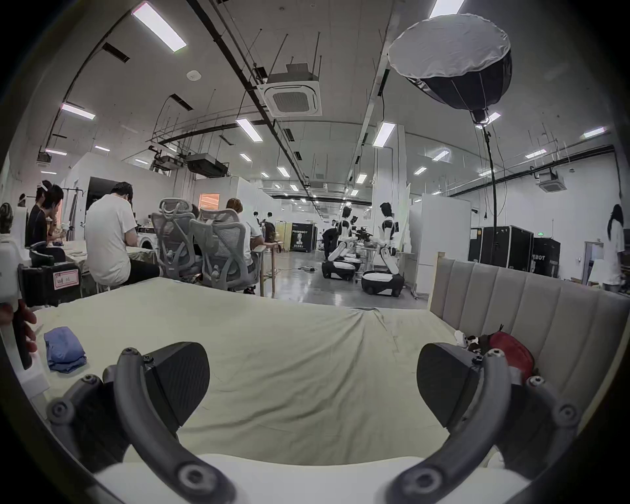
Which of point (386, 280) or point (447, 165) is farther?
point (447, 165)

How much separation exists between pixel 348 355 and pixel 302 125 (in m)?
7.179

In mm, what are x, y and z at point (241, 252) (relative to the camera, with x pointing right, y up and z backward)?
(-599, -1, -1435)

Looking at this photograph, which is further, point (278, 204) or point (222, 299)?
point (278, 204)

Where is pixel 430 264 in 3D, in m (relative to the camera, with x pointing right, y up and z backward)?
(1.932, -0.211, -2.760)

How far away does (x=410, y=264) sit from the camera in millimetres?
3173

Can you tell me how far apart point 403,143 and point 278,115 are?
14.511 feet

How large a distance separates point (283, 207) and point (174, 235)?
6.859 meters

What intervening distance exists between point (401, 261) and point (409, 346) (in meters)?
3.180

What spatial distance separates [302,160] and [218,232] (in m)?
7.507

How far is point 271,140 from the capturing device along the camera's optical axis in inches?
236.18

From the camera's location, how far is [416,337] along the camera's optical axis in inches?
27.28

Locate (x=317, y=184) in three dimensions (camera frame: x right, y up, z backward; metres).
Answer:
(0.104, 3.028, -8.029)

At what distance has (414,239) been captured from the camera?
312.1 cm

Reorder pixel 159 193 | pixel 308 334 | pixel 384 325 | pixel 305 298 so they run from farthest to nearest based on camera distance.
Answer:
pixel 159 193 > pixel 305 298 > pixel 384 325 > pixel 308 334

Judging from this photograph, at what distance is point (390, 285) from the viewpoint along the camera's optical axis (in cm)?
277.2

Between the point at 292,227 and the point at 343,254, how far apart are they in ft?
12.214

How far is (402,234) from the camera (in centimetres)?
330.6

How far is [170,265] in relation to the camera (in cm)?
149.6

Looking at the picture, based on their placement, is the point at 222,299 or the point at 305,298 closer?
the point at 222,299

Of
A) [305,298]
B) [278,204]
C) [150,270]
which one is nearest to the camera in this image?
[150,270]

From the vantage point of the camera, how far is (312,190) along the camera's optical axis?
323.15 inches

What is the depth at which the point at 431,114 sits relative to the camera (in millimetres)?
3830
